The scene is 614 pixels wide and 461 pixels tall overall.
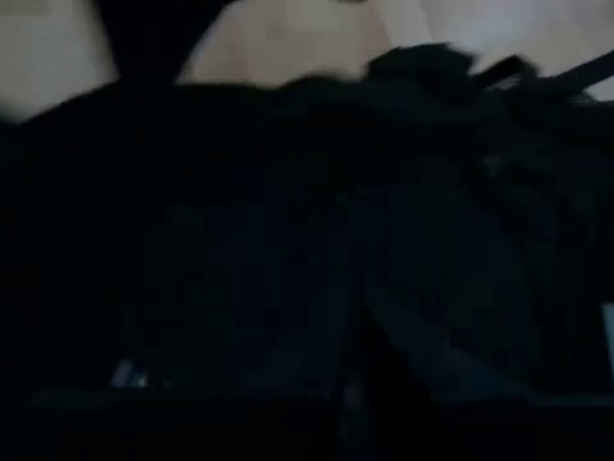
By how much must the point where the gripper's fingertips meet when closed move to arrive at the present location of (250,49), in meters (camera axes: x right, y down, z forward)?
(-0.055, -0.159, 0.213)

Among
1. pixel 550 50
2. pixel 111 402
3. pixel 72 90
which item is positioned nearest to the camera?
pixel 111 402

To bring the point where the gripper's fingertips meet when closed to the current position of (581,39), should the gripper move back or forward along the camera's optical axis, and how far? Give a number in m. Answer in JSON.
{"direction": "forward", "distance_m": 0.328}

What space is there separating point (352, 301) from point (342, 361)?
28 millimetres

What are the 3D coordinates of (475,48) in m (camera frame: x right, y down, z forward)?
(0.159, -0.172, 0.390)

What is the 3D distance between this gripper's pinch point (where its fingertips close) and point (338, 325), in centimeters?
3.0

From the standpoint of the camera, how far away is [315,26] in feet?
1.129

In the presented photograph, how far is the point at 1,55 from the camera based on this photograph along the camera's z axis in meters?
0.268

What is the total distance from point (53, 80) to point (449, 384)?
310 mm

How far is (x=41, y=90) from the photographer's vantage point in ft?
0.885

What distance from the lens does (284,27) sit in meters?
0.335

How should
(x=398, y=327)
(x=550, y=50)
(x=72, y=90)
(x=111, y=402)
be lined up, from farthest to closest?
(x=550, y=50) > (x=72, y=90) > (x=398, y=327) > (x=111, y=402)

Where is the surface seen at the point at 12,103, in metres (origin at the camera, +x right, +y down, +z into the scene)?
(-0.188, -0.081, 0.263)

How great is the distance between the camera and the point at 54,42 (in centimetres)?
28.0

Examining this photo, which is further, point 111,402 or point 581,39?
point 581,39

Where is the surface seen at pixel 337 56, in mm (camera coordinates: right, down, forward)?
(25, -143, 343)

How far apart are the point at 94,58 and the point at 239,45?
0.104m

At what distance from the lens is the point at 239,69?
315mm

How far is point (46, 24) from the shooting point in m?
0.282

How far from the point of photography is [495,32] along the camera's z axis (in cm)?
40.3

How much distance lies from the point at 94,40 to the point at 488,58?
0.338 m

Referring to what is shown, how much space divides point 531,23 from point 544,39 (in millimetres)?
20

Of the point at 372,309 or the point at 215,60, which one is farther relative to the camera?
the point at 215,60

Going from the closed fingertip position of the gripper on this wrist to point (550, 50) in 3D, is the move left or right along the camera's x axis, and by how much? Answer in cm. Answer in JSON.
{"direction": "right", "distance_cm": 23.7}

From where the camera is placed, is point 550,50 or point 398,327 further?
point 550,50

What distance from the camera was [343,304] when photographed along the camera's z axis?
91 millimetres

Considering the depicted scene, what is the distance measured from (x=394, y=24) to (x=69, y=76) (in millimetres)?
267
